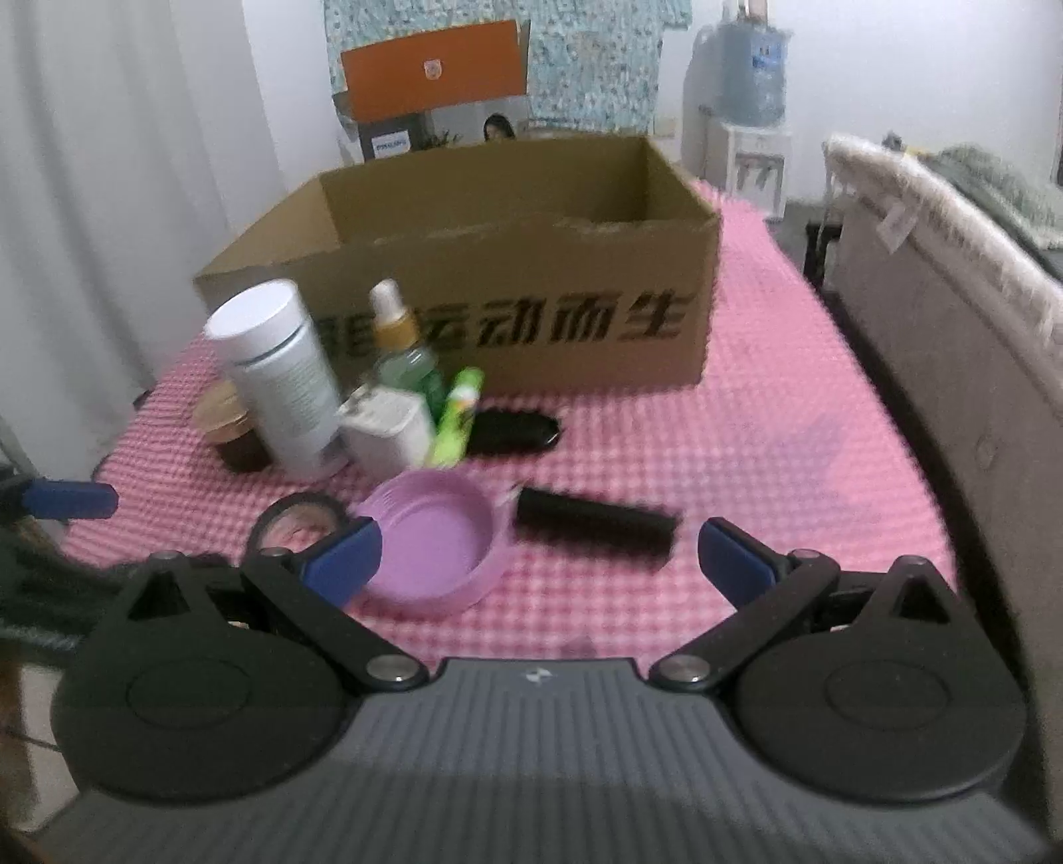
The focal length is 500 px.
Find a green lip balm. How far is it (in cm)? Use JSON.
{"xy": [459, 416], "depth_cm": 27.1}
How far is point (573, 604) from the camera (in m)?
0.222
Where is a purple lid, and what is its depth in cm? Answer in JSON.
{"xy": [436, 542], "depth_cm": 24.0}
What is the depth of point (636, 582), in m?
0.227
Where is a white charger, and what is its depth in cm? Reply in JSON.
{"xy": [392, 426], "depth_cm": 23.9}
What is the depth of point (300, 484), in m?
0.288
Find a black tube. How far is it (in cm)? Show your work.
Pixel: (595, 522)
Edge pixels: (515, 509), (674, 537)
Span in pixels = sqrt((674 - 515)^2 + (537 - 509)^2) = 161 px
Real span ≈ 7.9 cm
Depth = focal length * real span / span in pixels = 500 * 7.9 / 161 = 24.5 cm
